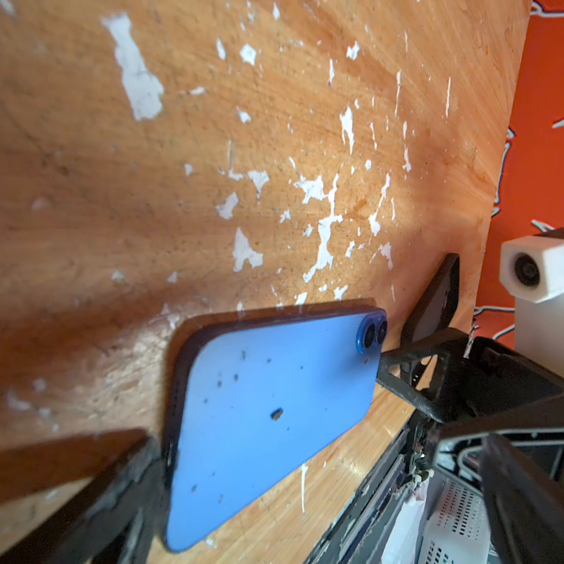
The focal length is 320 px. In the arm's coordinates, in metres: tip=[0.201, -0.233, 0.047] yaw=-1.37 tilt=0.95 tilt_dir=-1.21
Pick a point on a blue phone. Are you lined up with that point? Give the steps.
Blue phone: pixel (271, 380)
Where the gripper would land if it went straight down: (236, 406)
Offset right in the image ≈ 0.017 m
Offset up in the image ≈ 0.000 m
Image right, in the arm's axes = (cos(yaw), sin(yaw)) = (cos(-1.37), sin(-1.37)) = (0.199, -0.980)
Image up, in the arm's axes = (-sin(yaw), cos(yaw)) = (0.980, 0.199)
Move = offset right × image right + offset up × image up = 0.017 × (0.199, -0.980) + 0.000 × (0.980, 0.199) = (0.003, -0.017) m
New position = tip + move = (0.201, -0.233) + (0.003, -0.017) = (0.204, -0.250) m
Length of the move = √(0.003² + (-0.017)²) = 0.017 m
Lined up (within 0.02 m)? 0.017 < 0.02, so yes
